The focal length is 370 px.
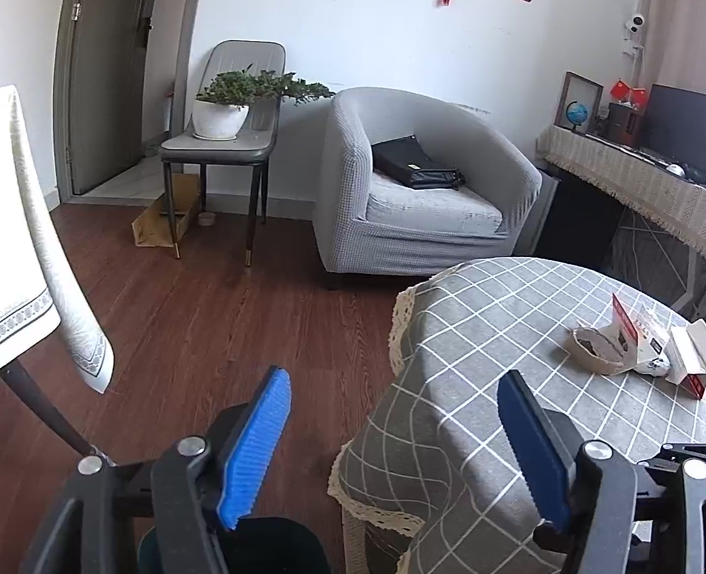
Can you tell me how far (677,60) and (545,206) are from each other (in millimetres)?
1104

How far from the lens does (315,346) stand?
104.7 cm

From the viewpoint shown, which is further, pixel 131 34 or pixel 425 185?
pixel 131 34

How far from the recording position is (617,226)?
1.535 metres

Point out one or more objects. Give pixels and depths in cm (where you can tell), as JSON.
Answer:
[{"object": "tape roll", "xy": [597, 349], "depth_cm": 30.4}, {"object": "grey armchair", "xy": [425, 191], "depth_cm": 121.9}, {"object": "red-and-white box", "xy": [691, 354], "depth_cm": 26.5}, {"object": "grey checked cloth", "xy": [516, 360]}, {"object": "plant", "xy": [238, 87], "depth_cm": 106.9}, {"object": "dark teal trash bin", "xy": [297, 572], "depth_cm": 47.7}]

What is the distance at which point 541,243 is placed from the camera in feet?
5.203

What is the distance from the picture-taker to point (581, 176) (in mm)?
1315

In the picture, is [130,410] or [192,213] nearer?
[130,410]

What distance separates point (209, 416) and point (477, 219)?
3.209ft

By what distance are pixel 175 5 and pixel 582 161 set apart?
2684mm

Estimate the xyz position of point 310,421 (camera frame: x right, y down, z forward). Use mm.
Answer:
(-103, 312, 826)

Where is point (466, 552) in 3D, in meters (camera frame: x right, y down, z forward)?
(0.067, 0.171, 0.186)

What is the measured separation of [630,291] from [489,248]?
30.86 inches

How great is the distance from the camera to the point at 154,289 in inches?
45.46

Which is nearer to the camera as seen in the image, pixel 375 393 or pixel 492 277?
pixel 492 277

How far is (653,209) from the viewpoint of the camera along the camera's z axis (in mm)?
915

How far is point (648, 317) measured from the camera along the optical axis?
0.998ft

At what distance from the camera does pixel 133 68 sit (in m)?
1.892
